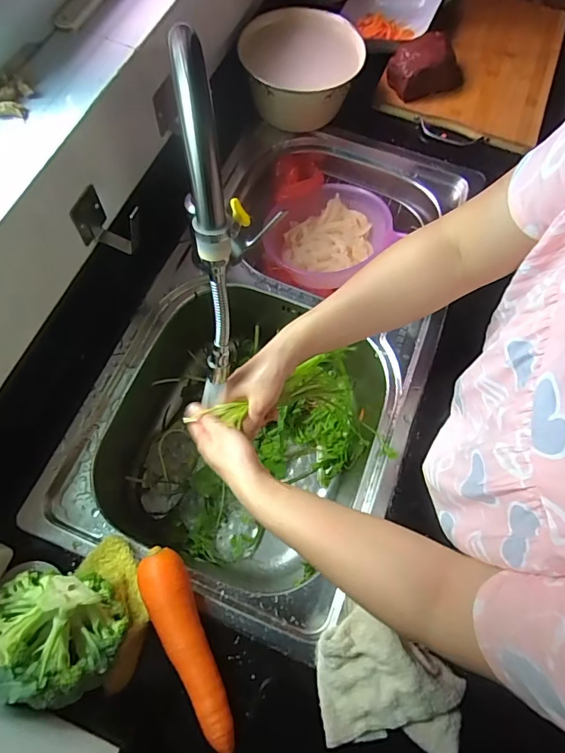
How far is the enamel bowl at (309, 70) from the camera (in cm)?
77.8
